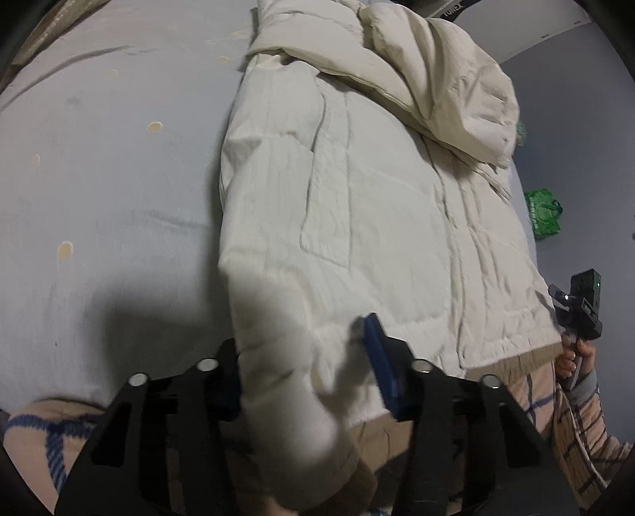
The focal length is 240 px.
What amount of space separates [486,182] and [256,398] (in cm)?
45.1

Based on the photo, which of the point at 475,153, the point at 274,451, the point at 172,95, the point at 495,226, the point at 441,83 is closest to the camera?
the point at 274,451

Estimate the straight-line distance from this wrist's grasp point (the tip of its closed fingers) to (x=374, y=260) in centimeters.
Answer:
5.5

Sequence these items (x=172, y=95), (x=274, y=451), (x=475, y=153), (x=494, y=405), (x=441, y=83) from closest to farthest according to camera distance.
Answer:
(x=494, y=405)
(x=274, y=451)
(x=172, y=95)
(x=441, y=83)
(x=475, y=153)

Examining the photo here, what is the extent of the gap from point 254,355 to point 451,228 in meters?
0.232

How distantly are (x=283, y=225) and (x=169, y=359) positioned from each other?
0.097 m

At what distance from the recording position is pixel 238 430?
0.096 metres

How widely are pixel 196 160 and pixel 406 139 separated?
212 mm

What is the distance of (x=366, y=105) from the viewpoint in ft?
0.685

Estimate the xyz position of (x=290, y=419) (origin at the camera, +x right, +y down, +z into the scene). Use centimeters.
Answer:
(-1.1, 6.2, 8.0)

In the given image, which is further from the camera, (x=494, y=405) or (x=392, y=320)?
(x=392, y=320)

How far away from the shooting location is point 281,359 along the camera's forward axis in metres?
0.088

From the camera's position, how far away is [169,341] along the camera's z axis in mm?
112

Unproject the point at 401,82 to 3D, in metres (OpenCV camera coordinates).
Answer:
(0.086, -0.184, 0.194)

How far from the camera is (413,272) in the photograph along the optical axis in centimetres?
17.4

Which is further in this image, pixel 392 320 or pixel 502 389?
pixel 392 320

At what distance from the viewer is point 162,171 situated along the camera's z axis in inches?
5.43

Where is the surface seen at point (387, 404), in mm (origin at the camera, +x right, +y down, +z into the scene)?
(24, 50, 71)

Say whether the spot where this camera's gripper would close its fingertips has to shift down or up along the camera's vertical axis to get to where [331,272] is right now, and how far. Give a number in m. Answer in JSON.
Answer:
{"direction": "up", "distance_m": 0.028}

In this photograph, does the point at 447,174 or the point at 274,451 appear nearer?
the point at 274,451

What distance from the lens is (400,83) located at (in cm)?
19.3

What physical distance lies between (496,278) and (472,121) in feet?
0.656

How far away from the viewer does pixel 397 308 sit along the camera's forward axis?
6.05 inches

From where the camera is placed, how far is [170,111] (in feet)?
0.473

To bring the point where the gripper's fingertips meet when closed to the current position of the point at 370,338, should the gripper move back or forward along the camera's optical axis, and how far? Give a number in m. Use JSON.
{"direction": "back", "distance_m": 0.026}

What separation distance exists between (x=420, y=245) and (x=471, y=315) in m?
0.100

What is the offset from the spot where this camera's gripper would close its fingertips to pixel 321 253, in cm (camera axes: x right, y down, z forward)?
(0.2, -3.9, 0.0)
